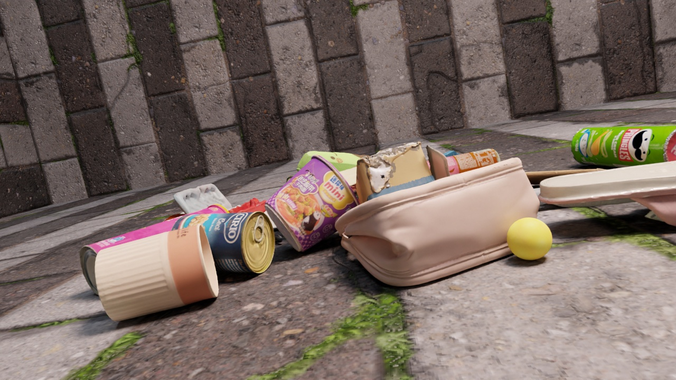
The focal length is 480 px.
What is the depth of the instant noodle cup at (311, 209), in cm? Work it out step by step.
Endpoints: (282, 234), (343, 176)
Actual span ≈ 11.4 cm
Span in the image = √((343 − 282)² + (234 − 176)²) = 84 px
Depth = focal length × actual span ÷ span in the image = 480 × 11.4 ÷ 84 = 65.1 cm
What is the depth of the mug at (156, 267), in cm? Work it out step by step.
Endpoints: (97, 289), (214, 260)
Actual span ≈ 13.2 cm
Span in the image = √((214 − 97)² + (289 − 260)²) = 121 px
Depth = focal length × actual span ÷ span in the image = 480 × 13.2 ÷ 121 = 52.4 cm
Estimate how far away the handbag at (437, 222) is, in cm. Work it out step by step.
Endpoints: (345, 250), (536, 193)
Actual span ≈ 23.2 cm
Span in the image = √((536 − 345)² + (250 − 193)²) = 199 px
Depth = focal length × actual span ÷ span in the image = 480 × 23.2 ÷ 199 = 56.0 cm
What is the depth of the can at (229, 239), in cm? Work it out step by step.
Endpoints: (172, 229), (271, 225)
Actual span ≈ 12.5 cm
Span in the image = √((271 − 172)² + (229 − 225)²) = 99 px
Depth = focal length × actual span ÷ span in the image = 480 × 12.5 ÷ 99 = 60.6 cm
